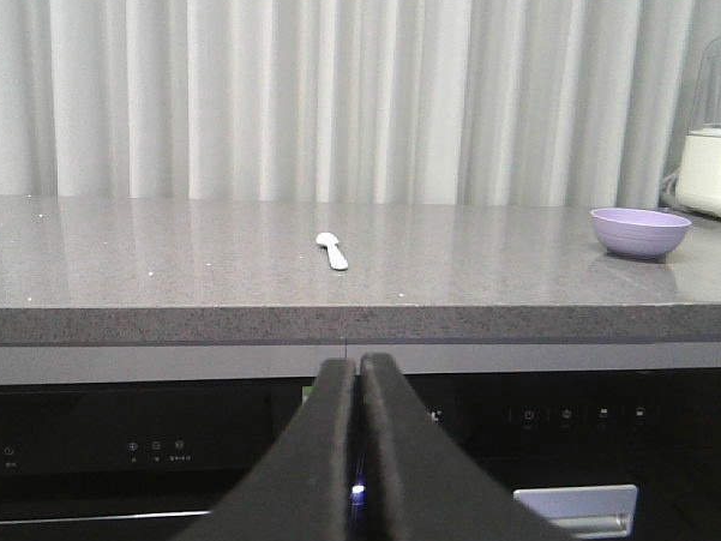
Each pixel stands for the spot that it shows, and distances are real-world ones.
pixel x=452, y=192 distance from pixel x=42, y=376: 0.874 m
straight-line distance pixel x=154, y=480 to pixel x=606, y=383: 0.524 m
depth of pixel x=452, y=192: 1.258 m
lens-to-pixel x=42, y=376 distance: 0.608 m
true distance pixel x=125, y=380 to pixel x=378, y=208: 0.658 m
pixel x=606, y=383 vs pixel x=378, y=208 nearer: pixel x=606, y=383
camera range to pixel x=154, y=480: 0.663 m
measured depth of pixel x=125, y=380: 0.624 m
